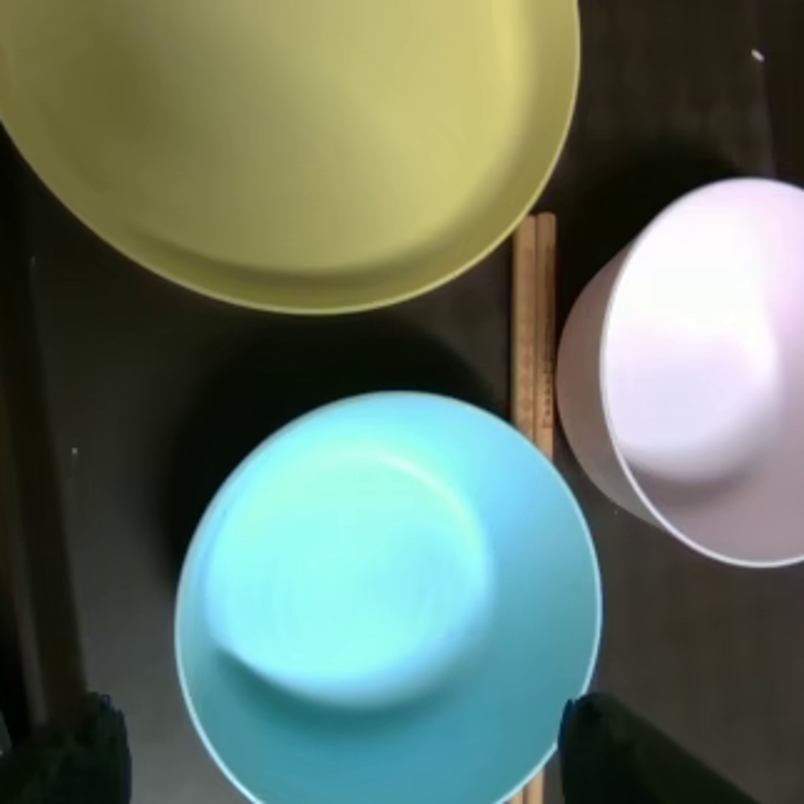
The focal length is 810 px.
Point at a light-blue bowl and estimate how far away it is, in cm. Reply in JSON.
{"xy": [387, 638], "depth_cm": 25.9}
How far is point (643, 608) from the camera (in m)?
0.289
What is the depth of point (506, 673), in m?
0.242
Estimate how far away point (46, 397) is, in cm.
23.3
